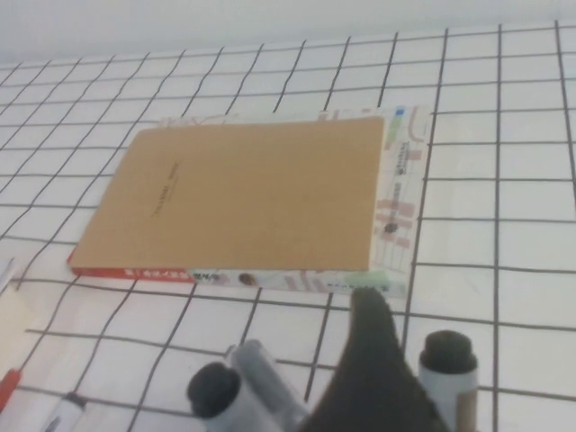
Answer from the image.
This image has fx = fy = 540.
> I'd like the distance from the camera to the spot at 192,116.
538 millimeters.
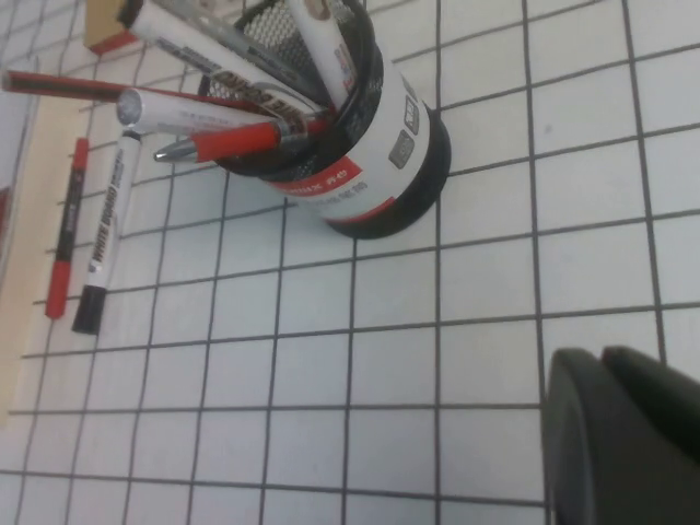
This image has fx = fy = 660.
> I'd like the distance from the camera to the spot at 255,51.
304 millimeters.
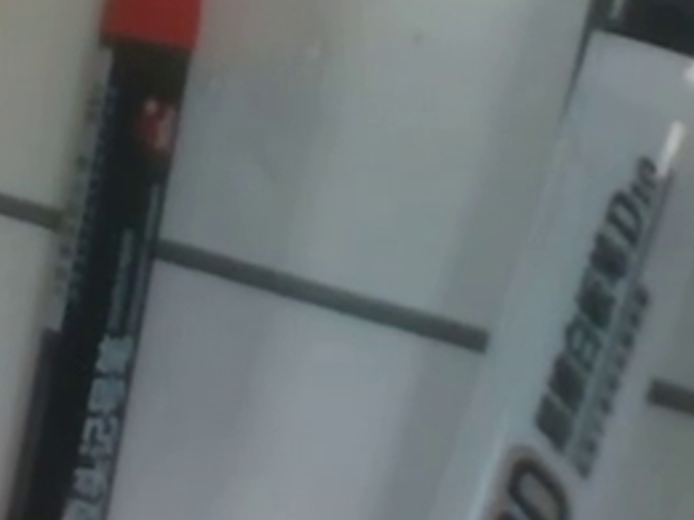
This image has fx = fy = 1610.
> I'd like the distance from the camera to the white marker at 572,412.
148 millimeters.
